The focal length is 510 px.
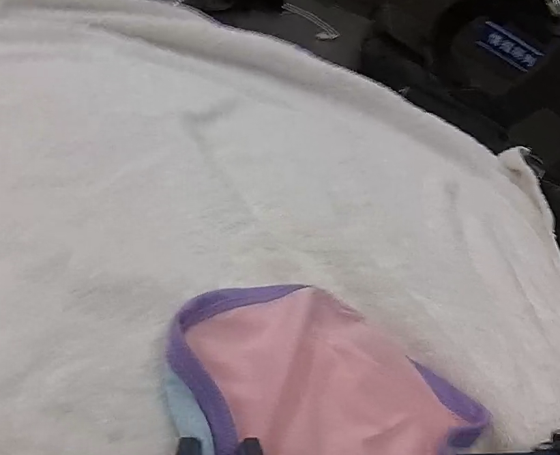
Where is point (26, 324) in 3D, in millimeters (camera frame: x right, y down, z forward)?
(-94, 33, 169)

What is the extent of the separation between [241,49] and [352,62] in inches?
11.57

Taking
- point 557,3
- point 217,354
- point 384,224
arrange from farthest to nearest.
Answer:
point 557,3 → point 384,224 → point 217,354

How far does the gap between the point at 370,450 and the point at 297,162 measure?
0.223 m

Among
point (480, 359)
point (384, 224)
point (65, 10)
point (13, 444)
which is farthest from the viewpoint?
point (65, 10)

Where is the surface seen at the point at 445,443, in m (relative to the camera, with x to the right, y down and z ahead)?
(0.070, 0.084, 0.186)

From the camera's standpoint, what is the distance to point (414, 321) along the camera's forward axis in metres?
0.261

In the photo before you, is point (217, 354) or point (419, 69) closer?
point (217, 354)

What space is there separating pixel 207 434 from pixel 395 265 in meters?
0.175

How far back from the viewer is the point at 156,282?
212mm

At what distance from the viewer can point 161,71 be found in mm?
402

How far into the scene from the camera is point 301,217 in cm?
29.7

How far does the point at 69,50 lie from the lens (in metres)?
0.381

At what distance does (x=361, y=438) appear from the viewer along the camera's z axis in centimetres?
17.7

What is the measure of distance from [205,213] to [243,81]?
8.85 inches

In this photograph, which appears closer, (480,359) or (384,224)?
(480,359)

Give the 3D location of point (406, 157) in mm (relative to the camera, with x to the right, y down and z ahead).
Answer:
(114, -65, 450)

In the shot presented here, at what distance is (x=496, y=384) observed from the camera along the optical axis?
248mm

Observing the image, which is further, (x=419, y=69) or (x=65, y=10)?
(x=419, y=69)

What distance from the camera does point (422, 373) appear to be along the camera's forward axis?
0.709ft

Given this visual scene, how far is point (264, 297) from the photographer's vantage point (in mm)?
221

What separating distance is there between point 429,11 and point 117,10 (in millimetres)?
1792

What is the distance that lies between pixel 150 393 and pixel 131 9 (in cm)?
42.4
